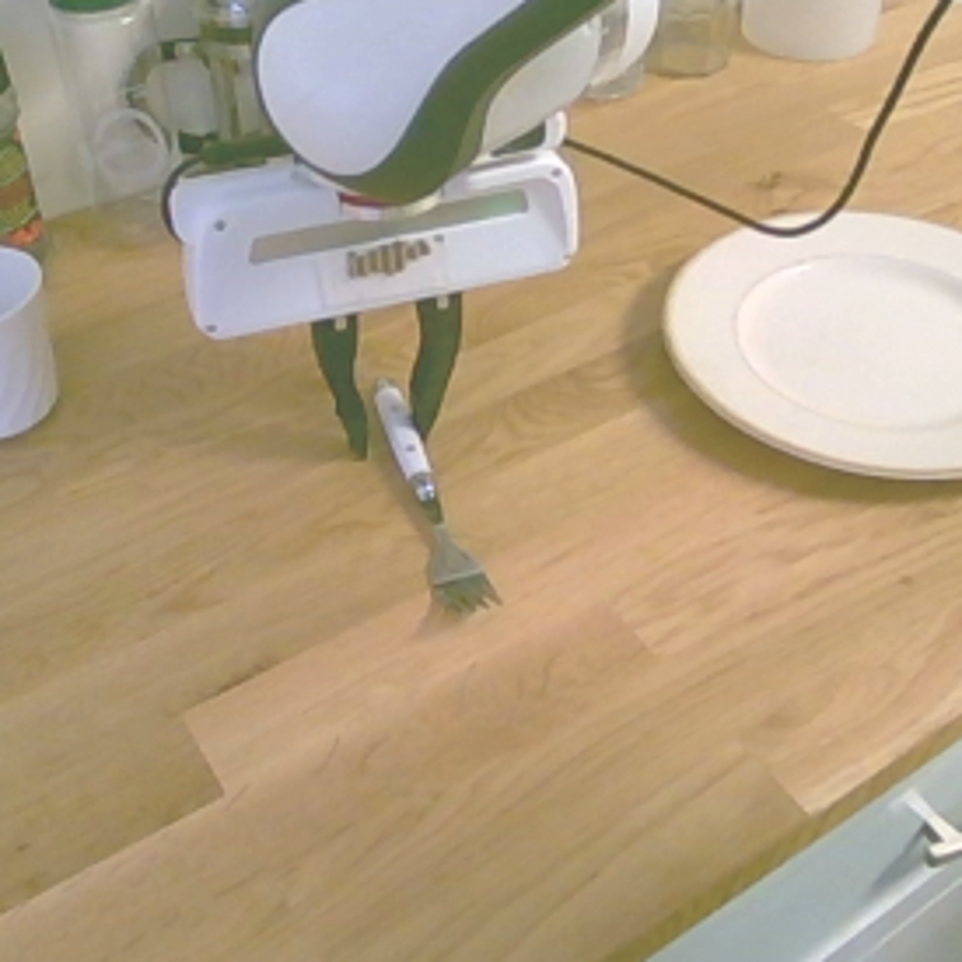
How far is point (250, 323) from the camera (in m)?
0.67
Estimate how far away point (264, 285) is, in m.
0.66
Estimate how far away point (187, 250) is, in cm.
65.3
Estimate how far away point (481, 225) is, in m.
0.69
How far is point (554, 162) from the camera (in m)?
0.67
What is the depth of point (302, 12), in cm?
47.5
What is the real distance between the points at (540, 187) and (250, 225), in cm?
14.5
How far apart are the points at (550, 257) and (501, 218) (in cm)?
3.8
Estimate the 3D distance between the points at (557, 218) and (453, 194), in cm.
6.0
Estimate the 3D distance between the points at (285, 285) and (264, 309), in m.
0.02
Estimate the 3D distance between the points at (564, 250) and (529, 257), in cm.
1.9
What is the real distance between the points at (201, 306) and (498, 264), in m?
0.15
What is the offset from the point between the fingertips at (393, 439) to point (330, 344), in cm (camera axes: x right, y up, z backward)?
-2.7, 5.3, 6.0
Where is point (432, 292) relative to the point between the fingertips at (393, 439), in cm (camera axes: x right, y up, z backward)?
2.5, 8.0, 6.3
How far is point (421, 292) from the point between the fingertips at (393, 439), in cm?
10.5
